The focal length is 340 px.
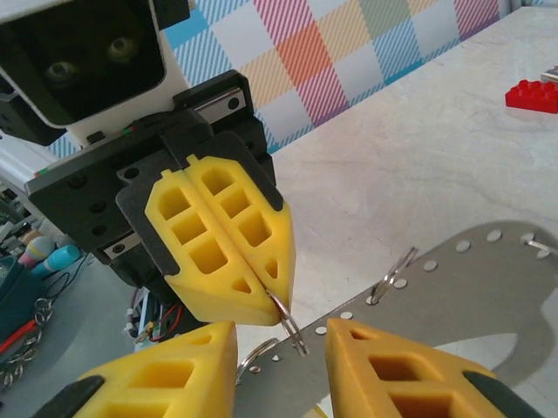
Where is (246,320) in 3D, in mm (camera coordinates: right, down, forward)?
(-10, 38, 117)

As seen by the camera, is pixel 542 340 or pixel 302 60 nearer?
pixel 542 340

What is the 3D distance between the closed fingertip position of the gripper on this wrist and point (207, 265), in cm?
3.9

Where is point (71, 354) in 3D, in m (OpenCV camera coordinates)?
(-0.318, 0.227, 0.531)

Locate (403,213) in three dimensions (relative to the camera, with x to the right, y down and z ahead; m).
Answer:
(0.155, 0.004, 0.412)

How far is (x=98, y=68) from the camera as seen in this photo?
100mm

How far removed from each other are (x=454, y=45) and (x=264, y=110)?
1.379 feet

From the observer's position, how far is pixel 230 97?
15.6 cm

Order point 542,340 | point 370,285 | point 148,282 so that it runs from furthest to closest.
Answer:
point 148,282 → point 370,285 → point 542,340

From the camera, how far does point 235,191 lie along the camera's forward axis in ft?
0.408

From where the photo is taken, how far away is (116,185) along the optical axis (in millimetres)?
138

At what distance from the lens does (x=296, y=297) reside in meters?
0.399

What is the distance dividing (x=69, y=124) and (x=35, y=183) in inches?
1.27

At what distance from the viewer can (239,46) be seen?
24.76 inches

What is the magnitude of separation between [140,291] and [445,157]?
1.626ft

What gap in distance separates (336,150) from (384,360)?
0.537m

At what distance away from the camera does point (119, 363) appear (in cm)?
7.0

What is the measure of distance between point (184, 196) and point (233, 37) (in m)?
0.586

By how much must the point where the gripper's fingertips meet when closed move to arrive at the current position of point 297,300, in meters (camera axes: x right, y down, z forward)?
(0.025, 0.069, 0.301)

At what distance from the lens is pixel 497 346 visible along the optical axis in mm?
267

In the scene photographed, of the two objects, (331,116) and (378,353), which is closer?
(378,353)

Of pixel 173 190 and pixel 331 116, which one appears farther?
pixel 331 116

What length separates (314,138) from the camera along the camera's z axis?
2.138 ft

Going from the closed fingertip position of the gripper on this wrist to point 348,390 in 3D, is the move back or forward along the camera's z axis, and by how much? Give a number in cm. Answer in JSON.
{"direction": "back", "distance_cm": 2.8}

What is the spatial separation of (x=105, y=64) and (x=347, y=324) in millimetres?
100

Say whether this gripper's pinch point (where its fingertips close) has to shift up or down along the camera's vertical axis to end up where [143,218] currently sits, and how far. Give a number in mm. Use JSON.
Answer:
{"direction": "up", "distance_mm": 32}

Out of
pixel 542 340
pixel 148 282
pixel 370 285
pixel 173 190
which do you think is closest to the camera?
pixel 173 190
